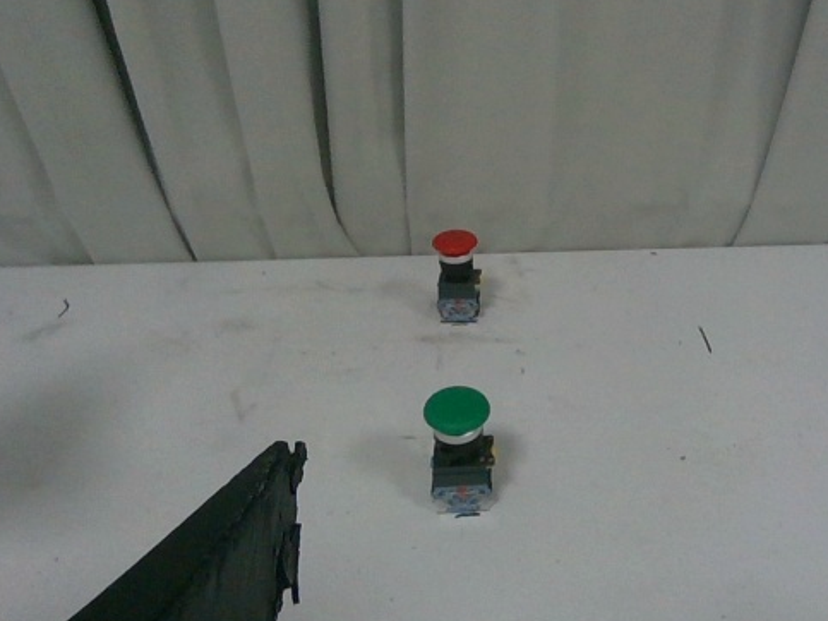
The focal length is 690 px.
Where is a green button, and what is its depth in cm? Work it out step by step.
Pixel: (456, 410)
Edge pixels: (424, 411), (489, 411)
Size in the image = 489 − 424 = 65 px
Physical size ≈ 3.7 cm
Distance from the camera = focal length × physical size ÷ size in the image = 690 × 3.7 ÷ 65 = 39.3 cm
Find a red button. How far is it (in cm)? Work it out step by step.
Pixel: (456, 241)
Edge pixels: (432, 243), (477, 243)
Size in the image = 477 − 432 = 45 px
Physical size ≈ 3.8 cm
Distance from the camera = focal length × physical size ÷ size in the image = 690 × 3.8 ÷ 45 = 58.3 cm
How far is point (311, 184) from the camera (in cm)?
65.3
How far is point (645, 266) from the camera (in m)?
0.684
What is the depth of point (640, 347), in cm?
56.7
